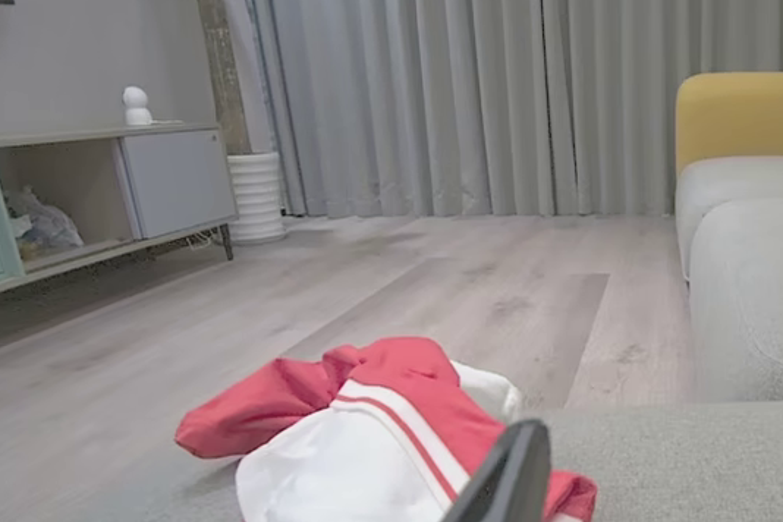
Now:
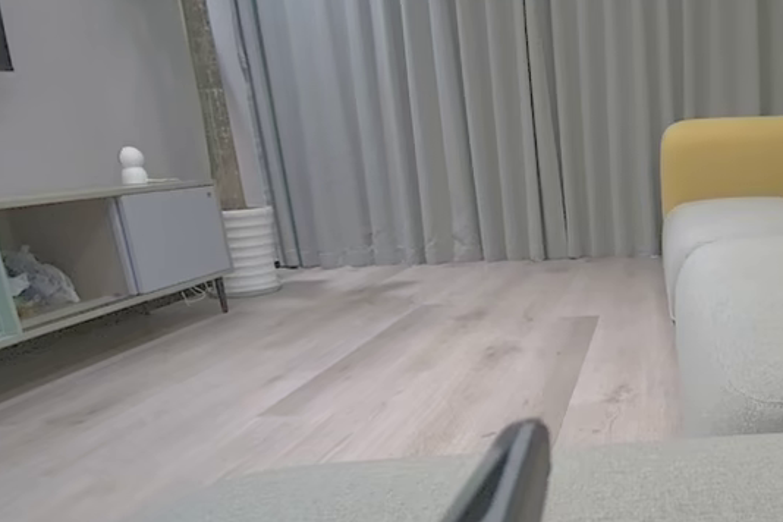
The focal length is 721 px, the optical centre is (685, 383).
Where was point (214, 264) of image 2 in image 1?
[219, 210]
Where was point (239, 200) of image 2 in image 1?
[245, 145]
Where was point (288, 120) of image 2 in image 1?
[294, 64]
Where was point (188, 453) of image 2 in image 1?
[193, 402]
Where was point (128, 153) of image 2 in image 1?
[131, 93]
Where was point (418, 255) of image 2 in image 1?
[426, 207]
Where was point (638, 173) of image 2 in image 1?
[652, 129]
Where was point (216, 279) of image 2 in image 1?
[221, 225]
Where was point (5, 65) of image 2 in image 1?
out of view
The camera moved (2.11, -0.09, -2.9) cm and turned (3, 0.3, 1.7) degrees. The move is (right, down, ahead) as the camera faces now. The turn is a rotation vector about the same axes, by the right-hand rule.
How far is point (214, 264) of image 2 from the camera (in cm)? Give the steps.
Same point in image 1: (219, 210)
Lens distortion: too large to triangulate
Estimated depth ≈ 262.3 cm
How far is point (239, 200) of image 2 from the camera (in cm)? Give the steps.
Same point in image 1: (245, 145)
Lens distortion: too large to triangulate
Estimated depth ≈ 303.9 cm
